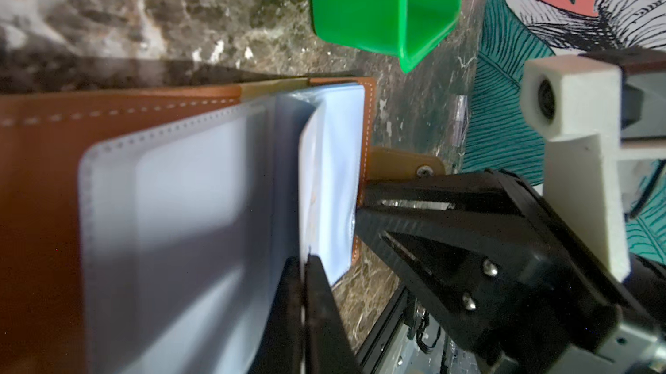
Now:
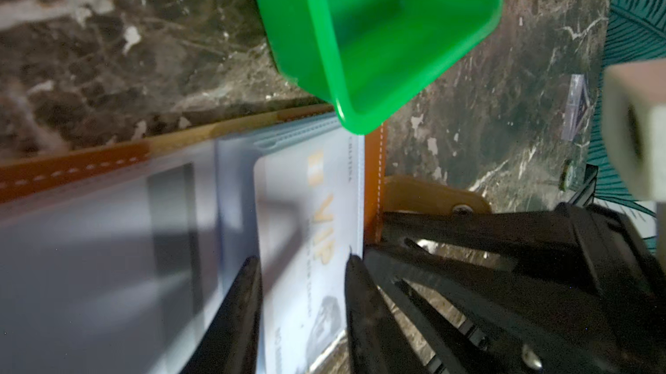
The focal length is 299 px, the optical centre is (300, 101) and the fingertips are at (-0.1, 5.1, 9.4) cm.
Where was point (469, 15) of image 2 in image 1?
[438, 15]
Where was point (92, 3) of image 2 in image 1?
out of view
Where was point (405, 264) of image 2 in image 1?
[393, 217]
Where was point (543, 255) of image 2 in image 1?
[482, 199]
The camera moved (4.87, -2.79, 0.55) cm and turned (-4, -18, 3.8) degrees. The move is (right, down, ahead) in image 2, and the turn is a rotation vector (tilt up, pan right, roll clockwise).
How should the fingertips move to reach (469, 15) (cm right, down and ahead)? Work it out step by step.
In image 1: (438, 15)
Lens distortion: small
Corrected for the turn = (438, 15) rotated by (4, 18, -3.8) degrees = (574, -47)
Parallax in x = 574 - 469 = 105 px
Pixels from centre = 574 - 300 = 274 px
Depth = (focal length * move right - pixels from centre * move ahead) / parallax = (299 * 4.87 - 274 * 0.55) / 105 = (1456.13 - 150.7) / 105 = 1305.43 / 105 = 12.4 cm
Right of the camera ≈ 7.0 cm
Down from the camera ≈ -3.4 cm
From the fingertips = (right, down, depth) - fingertips = (7.0, -3.4, 12.4) - (-0.1, 5.1, 9.4) = (7.1, -8.5, 3.0) cm
Between the fingers? no
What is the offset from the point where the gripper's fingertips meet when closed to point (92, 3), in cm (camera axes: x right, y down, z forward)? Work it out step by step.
In image 1: out of view, so can't triangulate
Depth ≈ 7.5 cm
Right of the camera ≈ -5.2 cm
Down from the camera ≈ -2.3 cm
From the fingertips = (right, down, depth) - fingertips = (-5.2, -2.3, 7.5) - (-0.1, 5.1, 9.4) = (-5.1, -7.4, -1.9) cm
Between the fingers? no
